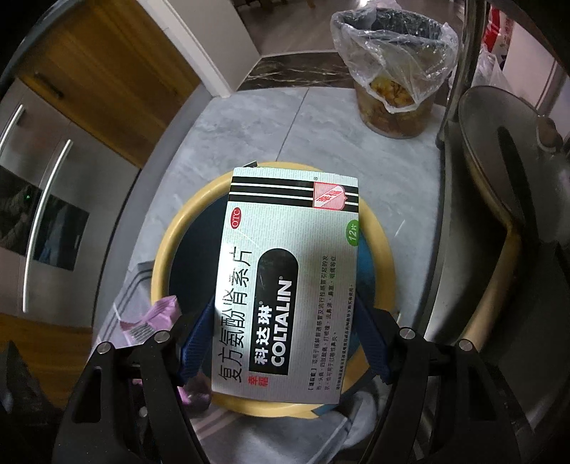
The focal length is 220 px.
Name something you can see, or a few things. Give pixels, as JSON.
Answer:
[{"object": "metal rack", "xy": [499, 178]}, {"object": "pink wrapper", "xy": [150, 318]}, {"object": "clear plastic bag", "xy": [392, 71]}]

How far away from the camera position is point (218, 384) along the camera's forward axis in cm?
9.3

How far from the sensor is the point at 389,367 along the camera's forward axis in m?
0.063

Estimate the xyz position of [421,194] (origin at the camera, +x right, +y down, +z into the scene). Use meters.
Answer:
(0.304, -0.093, 0.417)

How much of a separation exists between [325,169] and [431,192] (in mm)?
260

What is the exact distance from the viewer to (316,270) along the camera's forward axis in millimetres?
103

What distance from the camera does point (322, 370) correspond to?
3.69 inches

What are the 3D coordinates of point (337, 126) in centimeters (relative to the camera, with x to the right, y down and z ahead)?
(14.3, -29.8, 53.4)

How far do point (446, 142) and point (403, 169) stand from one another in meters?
0.130

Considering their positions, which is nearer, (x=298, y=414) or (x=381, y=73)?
(x=298, y=414)

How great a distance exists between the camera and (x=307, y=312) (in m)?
0.099

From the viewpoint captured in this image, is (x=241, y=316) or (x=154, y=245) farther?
(x=154, y=245)

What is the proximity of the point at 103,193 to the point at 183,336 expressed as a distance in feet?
2.228

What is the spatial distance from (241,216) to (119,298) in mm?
352

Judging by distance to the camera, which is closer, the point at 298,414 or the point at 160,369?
the point at 160,369

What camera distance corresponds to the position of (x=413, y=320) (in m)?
0.354

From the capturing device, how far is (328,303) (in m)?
0.100

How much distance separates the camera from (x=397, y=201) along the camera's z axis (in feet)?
1.416
